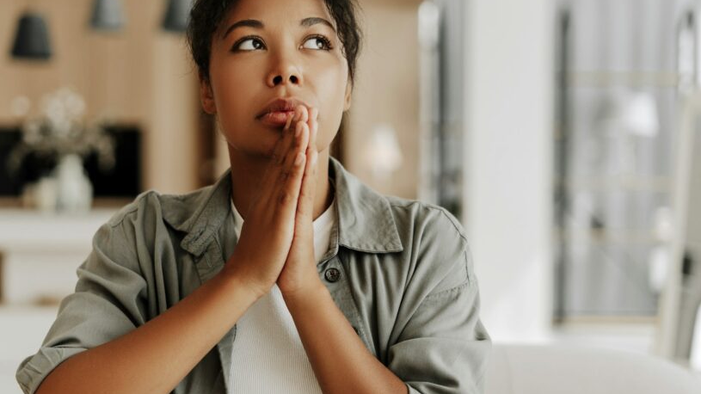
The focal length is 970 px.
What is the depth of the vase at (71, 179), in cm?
541.4
